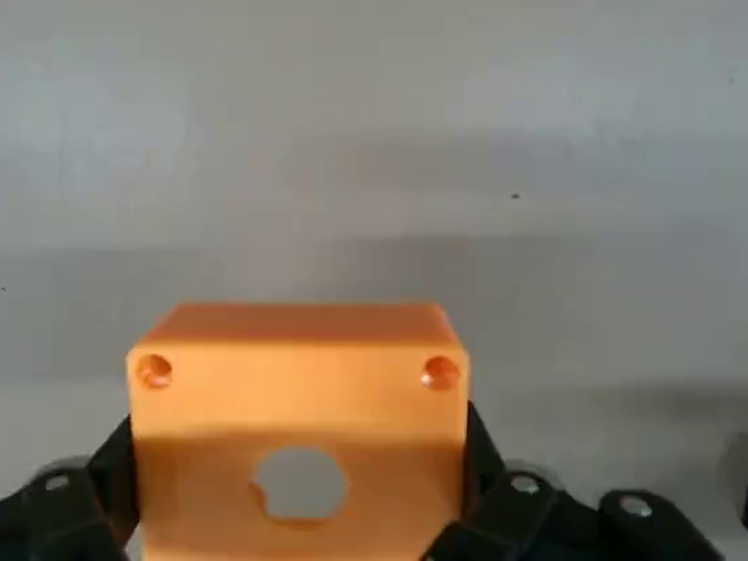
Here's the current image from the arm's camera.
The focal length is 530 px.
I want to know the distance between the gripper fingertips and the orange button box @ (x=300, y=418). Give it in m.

0.040 m

